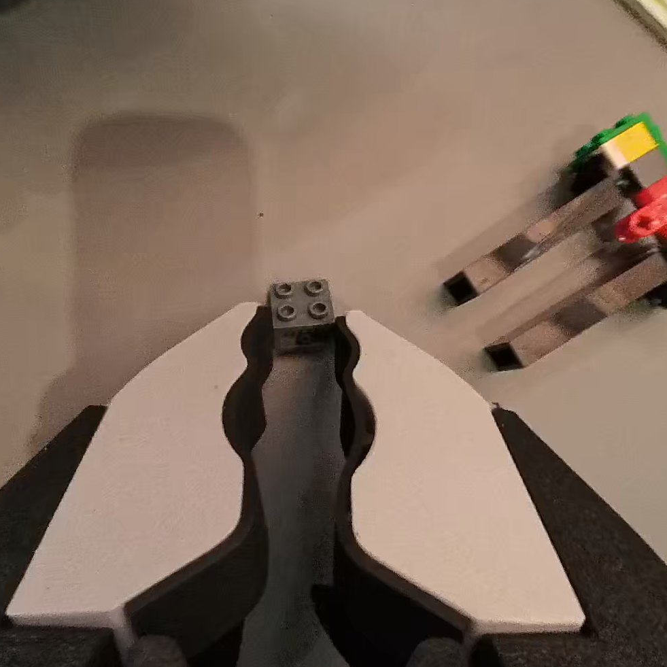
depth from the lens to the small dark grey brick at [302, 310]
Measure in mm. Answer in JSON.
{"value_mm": 141}
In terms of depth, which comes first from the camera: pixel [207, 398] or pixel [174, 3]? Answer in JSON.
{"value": "pixel [207, 398]"}
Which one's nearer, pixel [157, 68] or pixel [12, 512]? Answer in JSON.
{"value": "pixel [12, 512]"}
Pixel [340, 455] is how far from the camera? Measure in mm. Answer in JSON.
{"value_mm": 147}
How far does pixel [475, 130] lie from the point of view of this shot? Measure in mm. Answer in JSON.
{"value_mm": 169}
